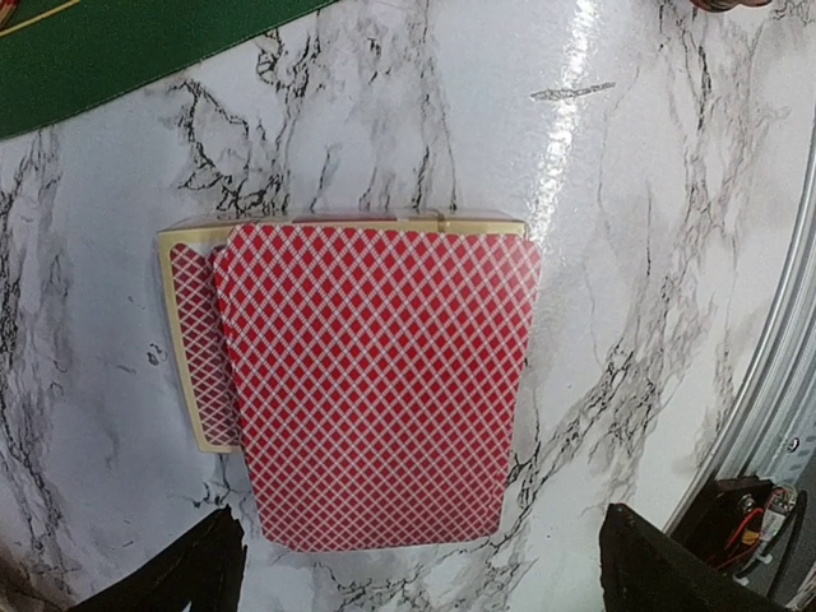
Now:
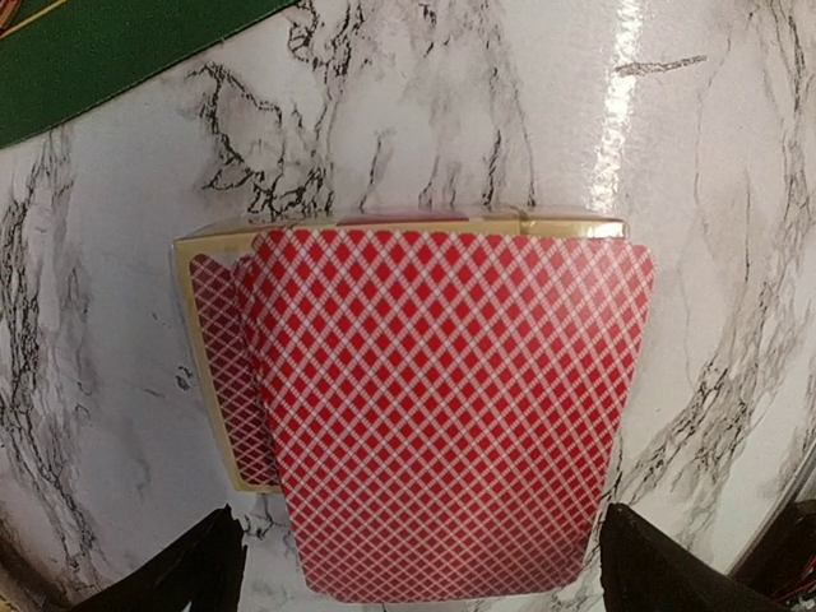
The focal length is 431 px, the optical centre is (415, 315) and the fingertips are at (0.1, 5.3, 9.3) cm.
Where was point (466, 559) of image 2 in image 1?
[404, 511]
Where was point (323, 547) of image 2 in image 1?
[285, 502]
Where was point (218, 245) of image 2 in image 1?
[194, 236]
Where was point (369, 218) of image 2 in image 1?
[318, 217]
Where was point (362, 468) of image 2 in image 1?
[319, 429]
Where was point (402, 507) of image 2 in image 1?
[351, 463]
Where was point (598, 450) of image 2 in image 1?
[505, 410]
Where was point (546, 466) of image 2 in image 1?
[466, 428]
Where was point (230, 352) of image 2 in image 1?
[201, 326]
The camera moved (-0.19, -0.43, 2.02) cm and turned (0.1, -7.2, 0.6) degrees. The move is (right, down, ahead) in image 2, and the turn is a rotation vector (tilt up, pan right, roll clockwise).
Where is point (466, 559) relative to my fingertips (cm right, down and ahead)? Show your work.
Match in image 1: (404, 511)
Lens distortion: too large to triangulate
Depth ≈ 8.4 cm
Right of the camera ≈ 1.1 cm
Down from the camera ≈ 5.4 cm
Offset = (right, down, depth) − fingertips = (1.1, 5.4, 8.4) − (0.1, 5.3, 9.3) = (1.0, 0.1, -0.9) cm
Would closing now pinch that exact spot? yes
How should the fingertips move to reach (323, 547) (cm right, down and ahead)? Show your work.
Match in image 1: (285, 502)
Lens distortion: too large to triangulate
Depth ≈ 8.2 cm
Right of the camera ≈ -2.0 cm
Down from the camera ≈ 5.0 cm
Offset = (right, down, depth) − fingertips = (-2.0, 5.0, 8.2) − (0.1, 5.3, 9.3) = (-2.1, -0.3, -1.1) cm
Would closing now pinch that exact spot? maybe
